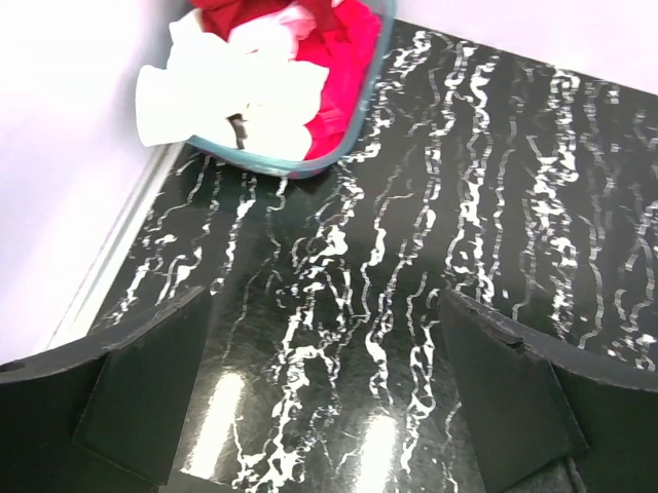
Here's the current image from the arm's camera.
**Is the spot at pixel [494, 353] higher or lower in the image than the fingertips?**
Lower.

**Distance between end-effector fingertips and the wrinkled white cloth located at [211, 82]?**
Approximately 37.3 cm.

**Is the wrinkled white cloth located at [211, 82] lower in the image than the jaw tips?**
No.

